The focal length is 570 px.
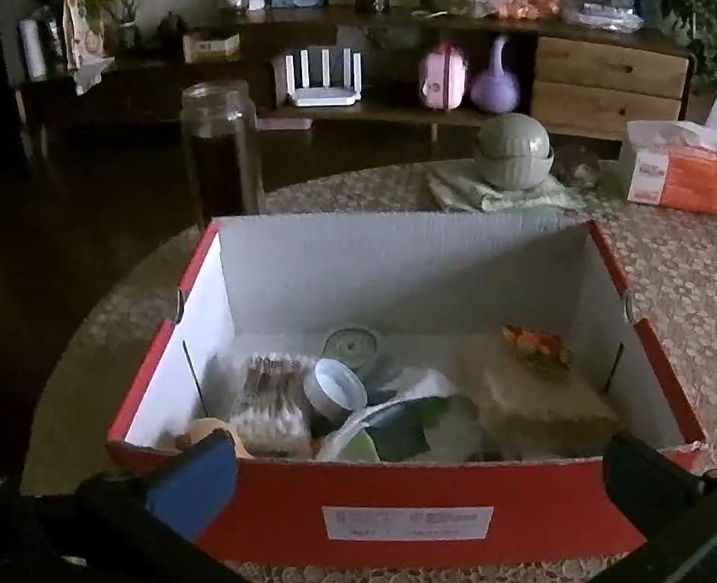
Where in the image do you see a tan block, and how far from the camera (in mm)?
(534,405), 306 mm

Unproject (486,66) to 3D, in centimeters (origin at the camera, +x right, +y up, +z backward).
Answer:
(40.3, 73.6, -173.9)

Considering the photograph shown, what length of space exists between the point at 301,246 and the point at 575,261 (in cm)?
20.1

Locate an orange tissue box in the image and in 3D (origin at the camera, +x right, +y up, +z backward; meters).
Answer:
[680,171], at (0.373, 0.144, -0.586)

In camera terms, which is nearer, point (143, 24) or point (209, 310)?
point (209, 310)

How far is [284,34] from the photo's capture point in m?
1.820

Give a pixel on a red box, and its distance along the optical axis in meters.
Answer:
(404,520), 0.255 meters

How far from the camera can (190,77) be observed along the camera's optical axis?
1.871 m

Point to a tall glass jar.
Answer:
(220, 152)

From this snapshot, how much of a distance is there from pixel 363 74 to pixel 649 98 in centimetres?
99.9

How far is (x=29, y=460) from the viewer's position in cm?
36.7

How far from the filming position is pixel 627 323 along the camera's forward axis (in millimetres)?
311

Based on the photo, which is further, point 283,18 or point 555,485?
point 283,18

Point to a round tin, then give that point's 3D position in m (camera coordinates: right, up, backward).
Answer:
(352, 345), at (-0.005, -0.040, -0.422)

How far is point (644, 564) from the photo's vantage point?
0.204 ft

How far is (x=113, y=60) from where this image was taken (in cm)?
197.2

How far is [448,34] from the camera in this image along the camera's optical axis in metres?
1.767

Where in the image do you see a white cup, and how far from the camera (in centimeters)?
(335,387), 35.2 centimeters

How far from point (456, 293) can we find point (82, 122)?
2.148 m

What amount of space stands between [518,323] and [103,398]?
1.091ft

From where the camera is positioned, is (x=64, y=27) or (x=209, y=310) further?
(x=64, y=27)

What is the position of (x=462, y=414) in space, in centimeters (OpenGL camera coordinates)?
(6.0, -7.2, -32.9)

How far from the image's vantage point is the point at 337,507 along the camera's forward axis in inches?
9.83
